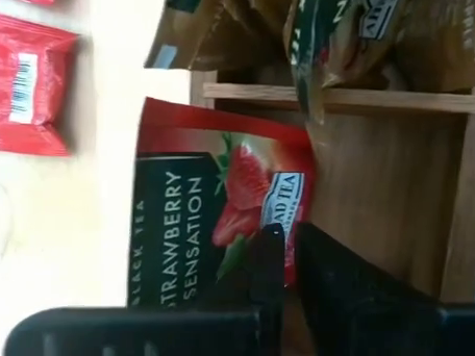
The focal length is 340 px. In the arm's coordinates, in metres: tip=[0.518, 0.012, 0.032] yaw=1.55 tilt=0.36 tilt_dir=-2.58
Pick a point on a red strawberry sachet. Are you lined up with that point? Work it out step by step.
Red strawberry sachet: at (220, 226)
Going straight down, the gripper lands at: (292, 216)
Gap right in the image ≈ -0.013 m
Gap up in the image ≈ 0.007 m (measured parallel to the ground, though from here the point appears below the landing spot)
Image right, in the arm's axes = (cos(yaw), sin(yaw)) = (cos(1.55), sin(1.55)) = (0.021, 1.000)
Image up, in the arm's axes = (-sin(yaw), cos(yaw)) = (-1.000, 0.021)
Move = gap right × image right + gap up × image up = -0.013 × (0.021, 1.000) + 0.007 × (-1.000, 0.021) = (-0.007, -0.013) m
Goal = tip + move = (0.518, 0.012) + (-0.007, -0.013) = (0.511, -0.001) m
Length of the move = √((-0.007)² + (-0.013)²) = 0.015 m
Lined up (within 0.02 m)? 0.015 < 0.02, so yes
